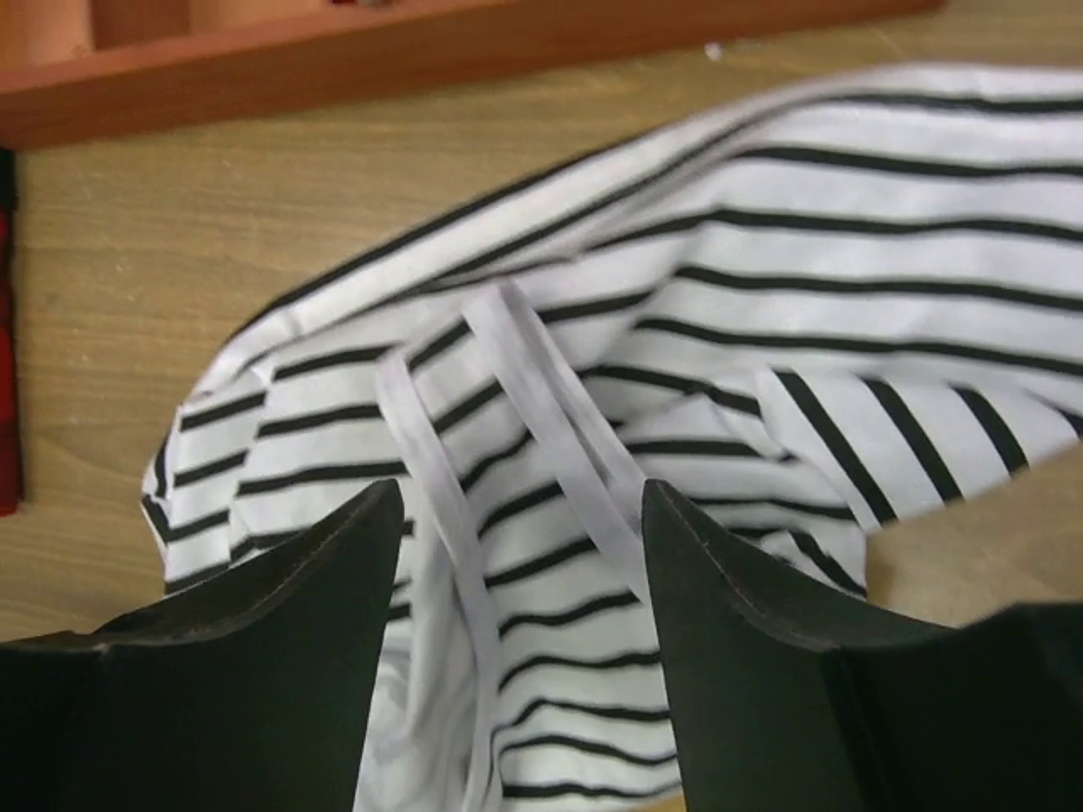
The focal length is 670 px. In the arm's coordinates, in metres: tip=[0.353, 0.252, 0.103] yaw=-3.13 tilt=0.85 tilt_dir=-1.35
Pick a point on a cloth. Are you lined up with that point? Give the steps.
Cloth: pixel (796, 305)
Where the gripper would land if lowered straight down: (551, 477)
Offset right in the picture ≈ 0.067 m
Offset up in the picture ≈ 0.047 m
Picture right, in the arm's axes = (cos(yaw), sin(yaw)) = (cos(-3.13), sin(-3.13)) = (-1.000, -0.012)
Picture up, in the arm's axes = (-sin(yaw), cos(yaw)) = (0.012, -1.000)
Move = offset right × picture right + offset up × picture up = 0.067 × (-1.000, -0.012) + 0.047 × (0.012, -1.000) = (-0.066, -0.048) m
Goal = tip + move = (0.353, 0.252) + (-0.066, -0.048) = (0.287, 0.204) m
Distance to move = √((-0.066)² + (-0.048)²) = 0.082 m
Lined up (within 0.02 m)? 0.082 ≥ 0.02, so no
